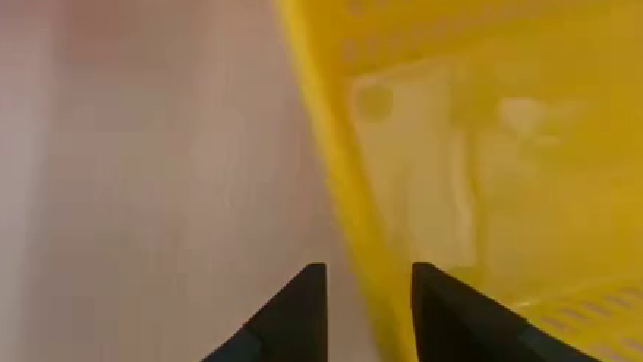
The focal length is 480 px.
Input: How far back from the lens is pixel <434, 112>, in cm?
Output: About 15.1cm
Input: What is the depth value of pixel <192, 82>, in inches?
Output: About 6.0in
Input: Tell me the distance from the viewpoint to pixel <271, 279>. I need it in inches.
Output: About 5.6in
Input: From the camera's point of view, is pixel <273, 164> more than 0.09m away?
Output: Yes
